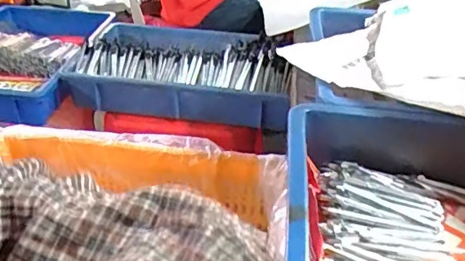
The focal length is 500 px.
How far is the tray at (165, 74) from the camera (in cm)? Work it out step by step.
Edge pixels: (60, 76), (288, 103)
Physical span ≈ 45.0 cm
Apparent span = √((288 - 60)² + (103 - 76)²) = 230 px
Depth = focal length · physical span / apparent span = 500 · 45.0 / 230 = 97.8 cm
